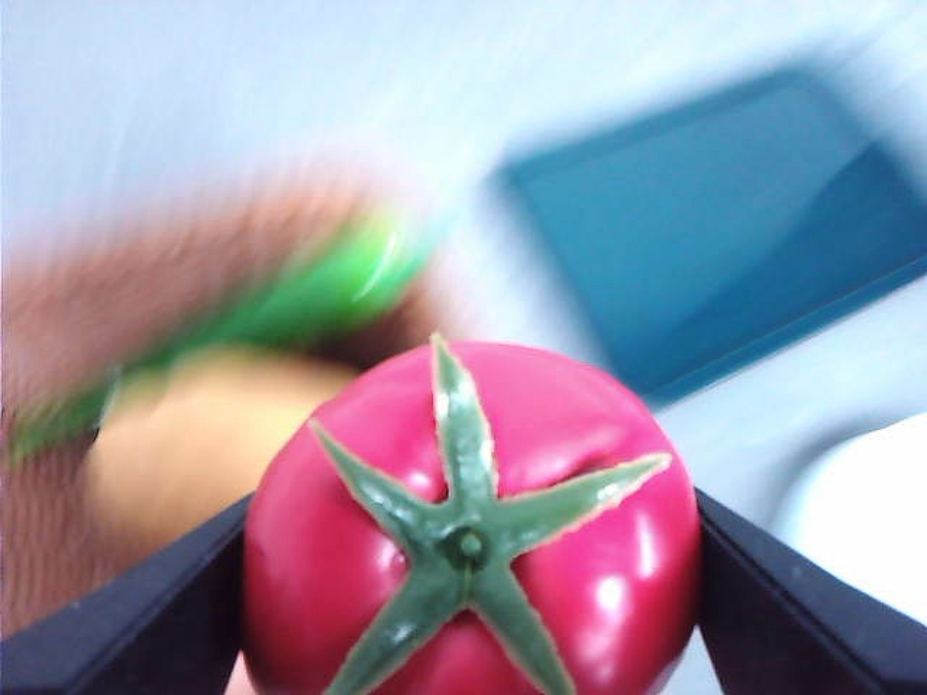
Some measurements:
Could you estimate how far the tomato at pixel (471, 530) is from the fingertips of the gripper (cm)? Just the number.
2.6
